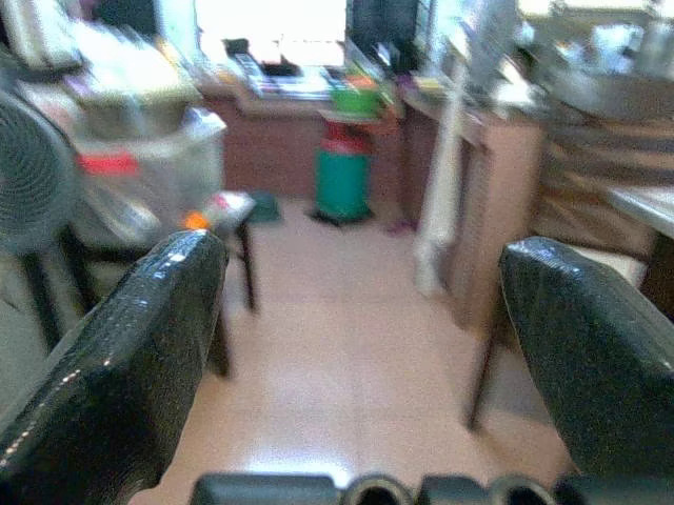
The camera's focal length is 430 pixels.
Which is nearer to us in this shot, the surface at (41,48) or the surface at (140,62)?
surface at (140,62)

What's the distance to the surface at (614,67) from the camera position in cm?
110.3

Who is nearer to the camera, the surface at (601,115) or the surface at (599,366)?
surface at (599,366)

